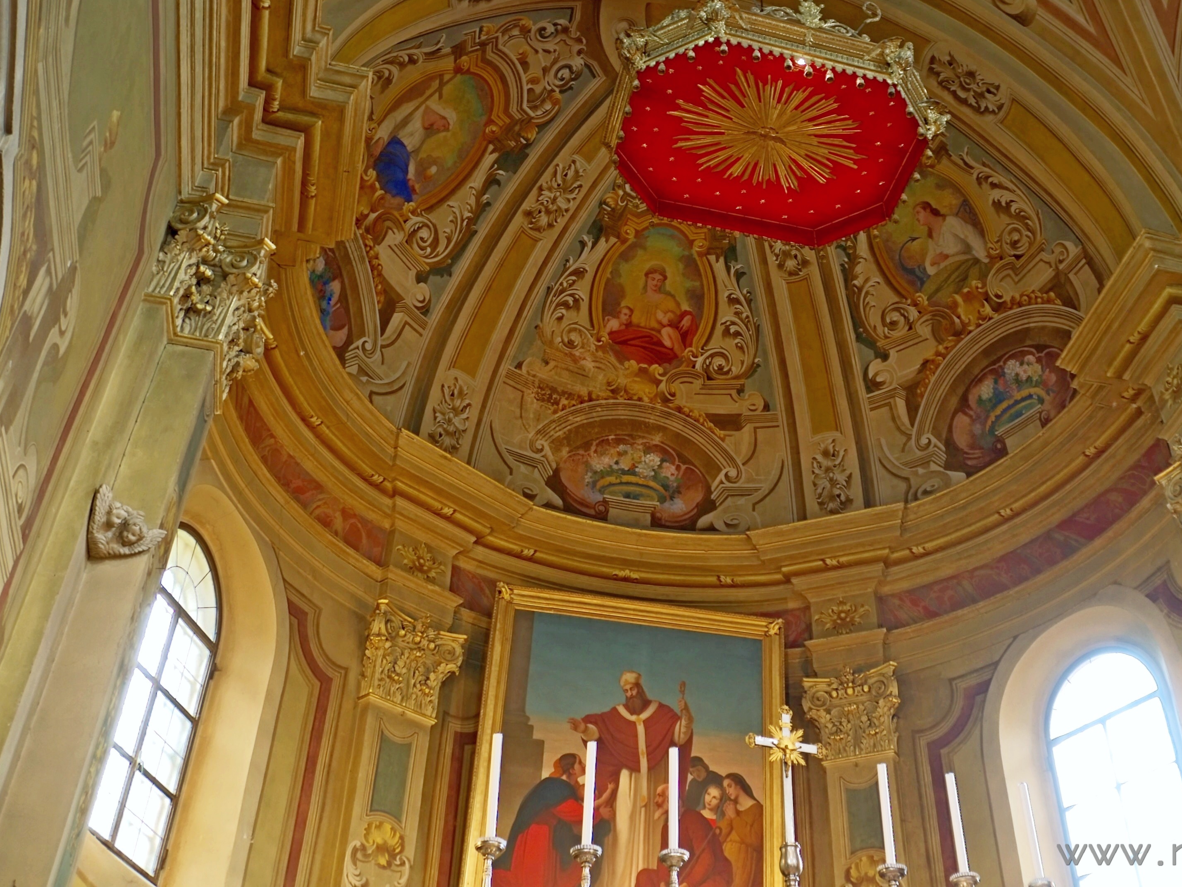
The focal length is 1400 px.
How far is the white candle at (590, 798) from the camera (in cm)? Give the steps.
Endpoints: (592, 739), (587, 845)
Actual span ≈ 38.0 cm
Span in the image = sqrt((592 - 587)^2 + (845 - 739)^2) = 106 px
Distance = focal length * actual span / span in the image = 1400 * 38.0 / 106 = 501.9 cm
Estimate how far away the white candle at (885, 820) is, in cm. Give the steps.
Endpoints: (881, 762), (891, 865)
Actual span ≈ 37.6 cm
Span in the image = sqrt((891 - 881)^2 + (865 - 762)^2) = 103 px
Distance = focal length * actual span / span in the image = 1400 * 37.6 / 103 = 511.1 cm
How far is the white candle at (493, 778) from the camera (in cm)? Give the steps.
Endpoints: (498, 731), (489, 838)
Actual span ≈ 38.4 cm
Span in the image = sqrt((498 - 489)^2 + (838 - 731)^2) = 107 px
Distance = focal length * actual span / span in the image = 1400 * 38.4 / 107 = 502.4 cm
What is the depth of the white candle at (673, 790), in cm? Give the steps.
Endpoints: (674, 744), (673, 849)
Actual span ≈ 37.8 cm
Span in the image = sqrt((674 - 673)^2 + (849 - 744)^2) = 105 px
Distance = focal length * actual span / span in the image = 1400 * 37.8 / 105 = 504.0 cm
